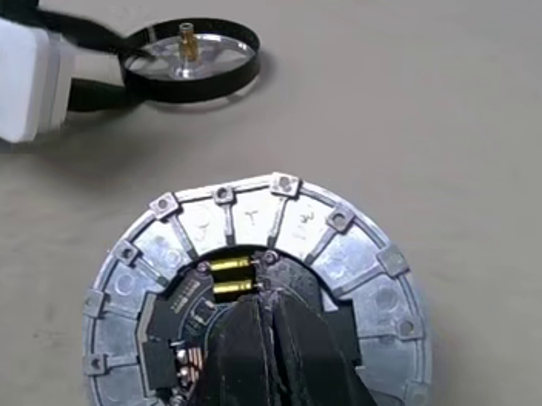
Input: Please tell me the depth of pixel x=200, y=234 as seen from the camera. Tell me briefly.
Output: Pixel x=200, y=234 lies at roughly 16.2 cm from the camera.
Input: Give me the range from the camera to pixel x=325, y=285. Tell me briefly.
Output: Along the camera's viewing axis, pixel x=325, y=285 is 15.7 cm out.
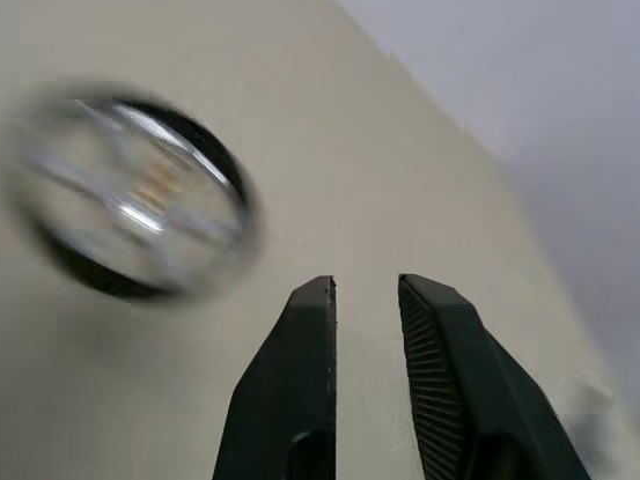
Input: Please tell me the depth of pixel x=137, y=98 as seen from the camera. Tell me briefly.
Output: Pixel x=137, y=98 lies at roughly 21.2 cm from the camera.
Input: Give me the range from the camera to pixel x=544, y=403. Tell me briefly.
Output: Along the camera's viewing axis, pixel x=544, y=403 is 6.3 cm out.
